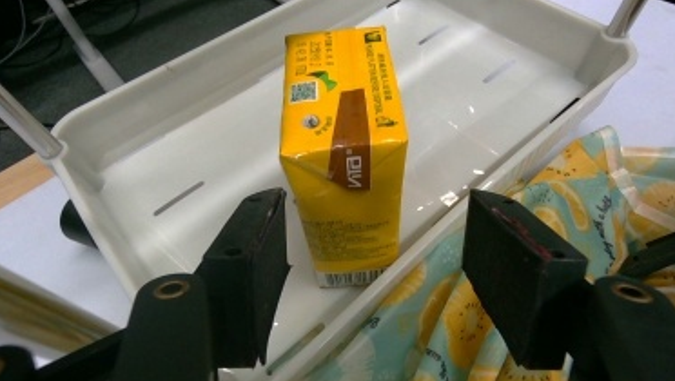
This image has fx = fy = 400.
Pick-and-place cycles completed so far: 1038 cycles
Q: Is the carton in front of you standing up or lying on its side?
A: Standing upright
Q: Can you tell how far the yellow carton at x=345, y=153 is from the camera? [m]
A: 0.121
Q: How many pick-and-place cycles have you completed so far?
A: I have completed 1038 cycles so far.
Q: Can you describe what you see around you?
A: A yellow drink carton with a brown panel stands in a white slotted tray held between metal poles. A teal cloth with a yellow fruit print lies beside the tray on the right. My two dark gripper fingers are spread apart in the foreground.
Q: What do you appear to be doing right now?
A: I seem to be either reaching to pick up a drink carton from a white rack tray or having just placed it there.
